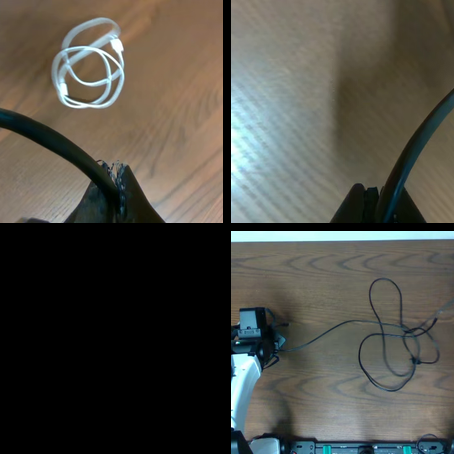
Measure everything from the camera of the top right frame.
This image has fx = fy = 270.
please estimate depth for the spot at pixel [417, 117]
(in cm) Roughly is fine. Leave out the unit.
19
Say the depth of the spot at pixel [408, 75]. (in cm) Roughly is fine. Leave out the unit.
18
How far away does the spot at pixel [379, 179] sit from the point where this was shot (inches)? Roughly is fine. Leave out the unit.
7
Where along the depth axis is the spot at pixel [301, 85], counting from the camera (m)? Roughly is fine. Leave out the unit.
0.17
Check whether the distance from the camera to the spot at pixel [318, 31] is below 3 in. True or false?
false
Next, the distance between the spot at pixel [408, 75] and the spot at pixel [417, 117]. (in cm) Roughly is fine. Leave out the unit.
3
